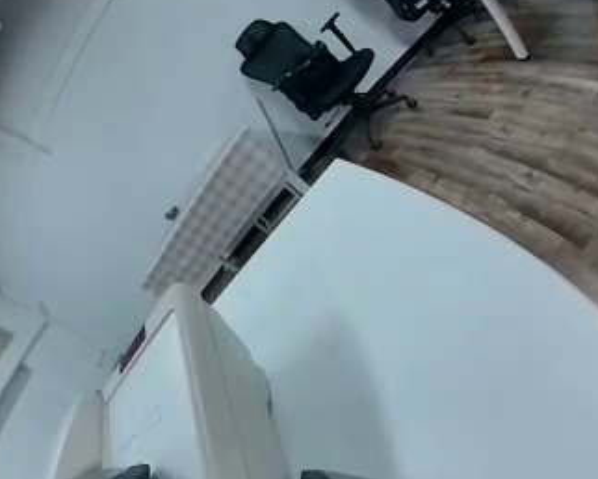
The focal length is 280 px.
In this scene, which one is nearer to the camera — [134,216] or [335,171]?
[335,171]

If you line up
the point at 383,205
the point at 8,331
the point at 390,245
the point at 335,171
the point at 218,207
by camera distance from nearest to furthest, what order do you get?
the point at 390,245
the point at 383,205
the point at 335,171
the point at 218,207
the point at 8,331

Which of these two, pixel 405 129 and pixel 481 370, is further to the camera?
pixel 405 129

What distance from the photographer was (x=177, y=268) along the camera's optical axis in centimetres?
139.6

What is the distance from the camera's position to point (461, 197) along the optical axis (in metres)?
1.186

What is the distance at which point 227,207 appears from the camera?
4.454ft

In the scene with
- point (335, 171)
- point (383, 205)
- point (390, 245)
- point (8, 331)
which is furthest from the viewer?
point (8, 331)

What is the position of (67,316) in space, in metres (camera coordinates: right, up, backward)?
(-2.558, -0.709, -2.372)

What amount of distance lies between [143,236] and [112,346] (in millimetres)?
1503

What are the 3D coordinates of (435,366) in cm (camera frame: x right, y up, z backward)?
(5.3, -4.3, -9.7)

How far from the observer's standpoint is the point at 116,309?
8.256 ft

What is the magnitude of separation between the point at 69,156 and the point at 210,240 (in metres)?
1.744

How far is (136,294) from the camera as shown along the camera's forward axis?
8.295ft

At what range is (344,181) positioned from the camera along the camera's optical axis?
22.2 cm

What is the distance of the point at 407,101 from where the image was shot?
190.3 cm

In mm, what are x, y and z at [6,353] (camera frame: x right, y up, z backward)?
(-2732, -876, -1578)

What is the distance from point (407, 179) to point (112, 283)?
2.662 m

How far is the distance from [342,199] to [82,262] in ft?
9.696

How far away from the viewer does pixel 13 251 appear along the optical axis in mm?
1995

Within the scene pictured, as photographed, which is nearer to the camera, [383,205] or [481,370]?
[481,370]

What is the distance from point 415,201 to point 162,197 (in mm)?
2505

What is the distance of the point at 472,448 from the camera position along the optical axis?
7.1 cm

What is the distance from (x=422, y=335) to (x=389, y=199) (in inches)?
3.47
